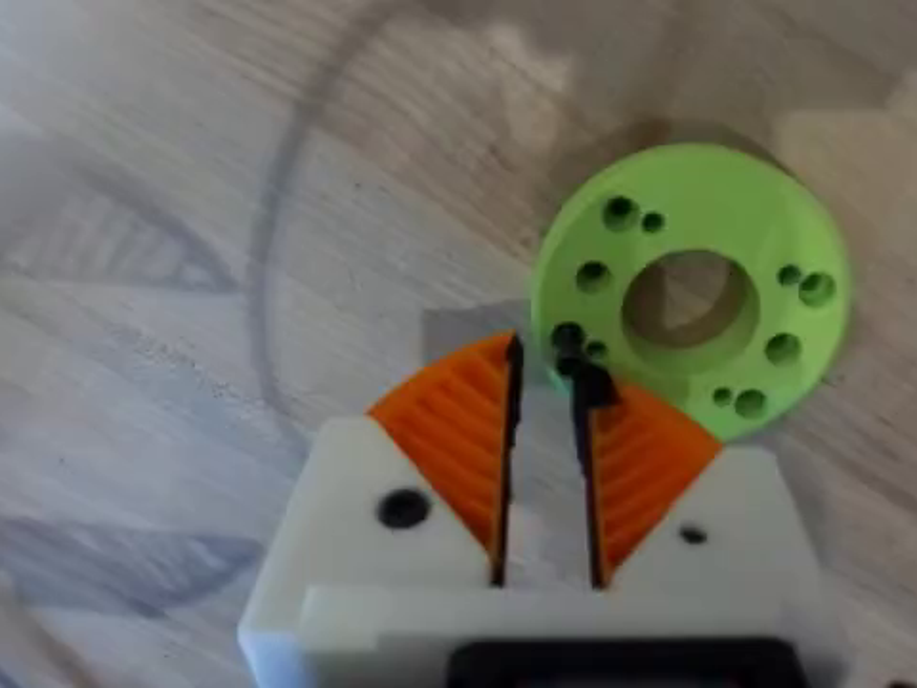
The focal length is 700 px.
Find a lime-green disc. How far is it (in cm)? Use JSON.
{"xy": [690, 197], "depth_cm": 18.4}
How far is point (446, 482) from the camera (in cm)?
15.4
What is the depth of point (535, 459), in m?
0.237
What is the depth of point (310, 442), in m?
0.240
